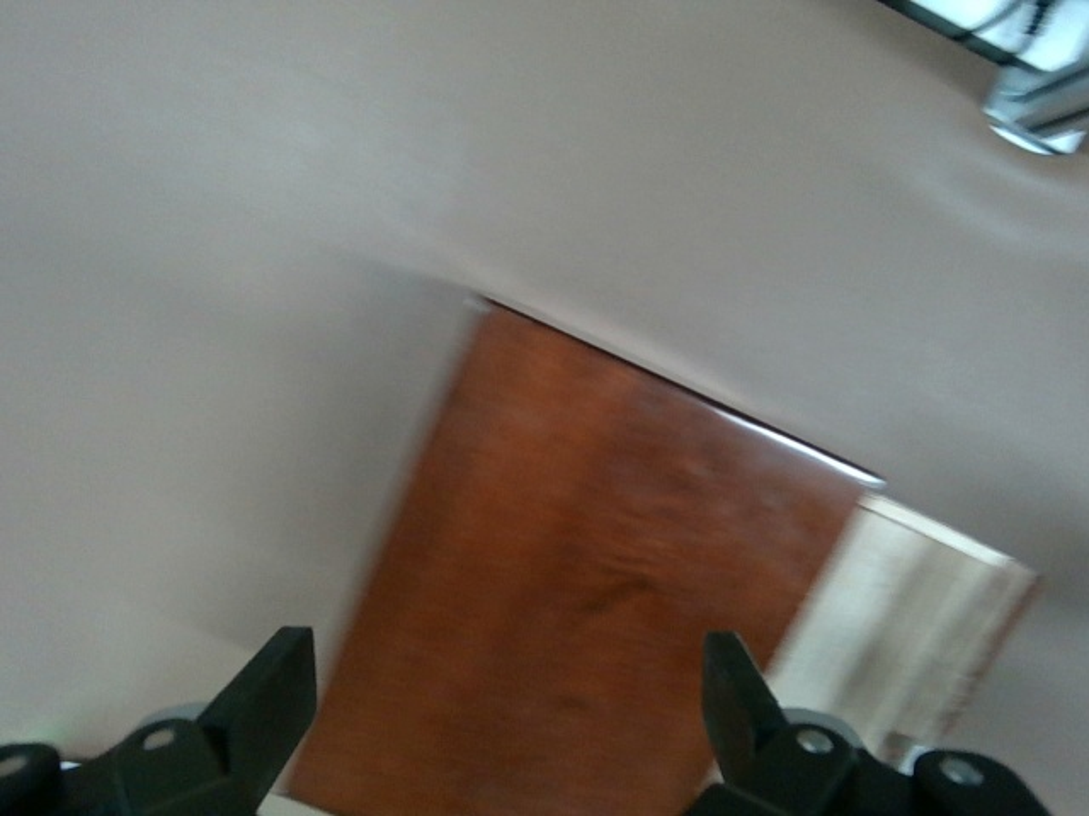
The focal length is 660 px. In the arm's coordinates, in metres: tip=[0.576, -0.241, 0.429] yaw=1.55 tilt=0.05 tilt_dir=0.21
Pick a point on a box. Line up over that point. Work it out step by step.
Box: pixel (596, 563)
Going straight down, the gripper lands at: (528, 467)
Gap right in the picture ≈ 0.040 m
Gap up in the picture ≈ -0.061 m
Picture right, in the arm's axes = (cos(yaw), sin(yaw)) = (cos(1.55), sin(1.55)) = (0.021, 1.000)
Picture up, in the arm's axes = (-sin(yaw), cos(yaw)) = (-1.000, 0.021)
Move = gap right × picture right + gap up × picture up = 0.040 × (0.021, 1.000) + (-0.061) × (-1.000, 0.021) = (0.062, 0.039) m
New position = tip + move = (0.576, -0.241) + (0.062, 0.039) = (0.638, -0.202) m
Length of the move = √(0.062² + 0.039²) = 0.073 m
Lined up before moving (within 0.02 m)? 0.073 ≥ 0.02, so no
